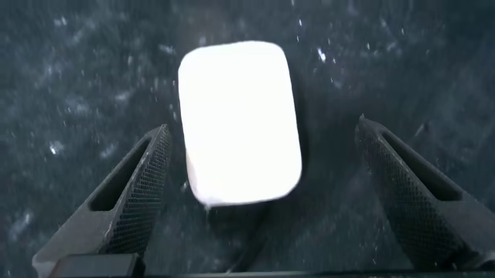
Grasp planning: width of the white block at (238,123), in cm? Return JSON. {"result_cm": 6.1}
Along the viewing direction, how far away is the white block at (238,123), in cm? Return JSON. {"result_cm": 13.3}
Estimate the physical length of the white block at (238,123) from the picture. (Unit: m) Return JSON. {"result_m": 0.089}
